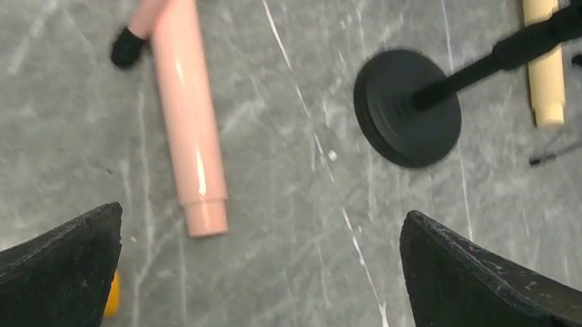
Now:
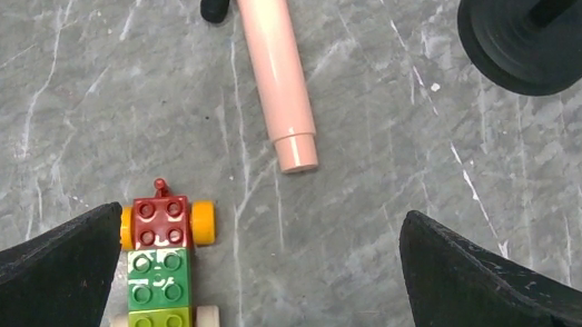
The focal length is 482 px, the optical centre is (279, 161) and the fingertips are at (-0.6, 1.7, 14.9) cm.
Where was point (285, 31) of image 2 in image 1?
[204, 86]
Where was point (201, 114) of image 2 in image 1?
[103, 166]
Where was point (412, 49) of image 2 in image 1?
[314, 117]
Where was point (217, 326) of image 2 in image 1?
out of view
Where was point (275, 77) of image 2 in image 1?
[191, 134]
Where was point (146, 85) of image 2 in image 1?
[39, 129]
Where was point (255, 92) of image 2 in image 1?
[164, 148]
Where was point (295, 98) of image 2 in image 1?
[211, 158]
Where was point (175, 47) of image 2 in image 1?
[76, 88]
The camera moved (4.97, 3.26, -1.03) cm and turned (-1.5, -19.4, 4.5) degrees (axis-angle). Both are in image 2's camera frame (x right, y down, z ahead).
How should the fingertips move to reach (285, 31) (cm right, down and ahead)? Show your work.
Same point in image 1: (204, 86)
Lens distortion: small
Corrected for the turn = (204, 86) rotated by (1.5, 19.4, -4.5) degrees = (362, 72)
Disparity in x = 362 - 285 = 77 px
Pixels from centre = 362 - 279 = 83 px
Depth = (focal length · move right - pixels from centre · move ahead) / disparity = (482 · 4.97 - 83 · (-1.03)) / 77 = (2395.54 - (-85.49)) / 77 = 2481.03 / 77 = 32.2 cm
Right of the camera = (x - centre x) · depth / focal length = (285 - 279) · 32.2 / 482 = 0.4 cm
Down from the camera = (y - centre y) · depth / focal length = (31 - 161) · 32.2 / 482 = -8.7 cm
Offset = (right, down, depth) - fingertips = (0.4, -8.7, 32.2) - (-0.6, 1.7, 14.9) = (1.0, -10.4, 17.3) cm
Between the fingers? no
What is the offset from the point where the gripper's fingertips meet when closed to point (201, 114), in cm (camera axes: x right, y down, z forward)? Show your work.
Same point in image 1: (103, 166)
Lens distortion: small
Corrected for the turn = (103, 166) rotated by (1.5, 19.4, -4.5) degrees = (274, 160)
Disparity in x = 274 - 201 = 73 px
Pixels from centre = 274 - 279 = -5 px
Depth = (focal length · move right - pixels from centre · move ahead) / disparity = (482 · 4.97 - (-5) · (-1.03)) / 73 = (2395.54 - 5.15) / 73 = 2390.39 / 73 = 32.7 cm
Right of the camera = (x - centre x) · depth / focal length = (201 - 279) · 32.7 / 482 = -5.3 cm
Down from the camera = (y - centre y) · depth / focal length = (114 - 161) · 32.7 / 482 = -3.2 cm
Offset = (right, down, depth) - fingertips = (-5.3, -3.2, 32.7) - (-0.6, 1.7, 14.9) = (-4.7, -4.9, 17.8) cm
Between the fingers? no
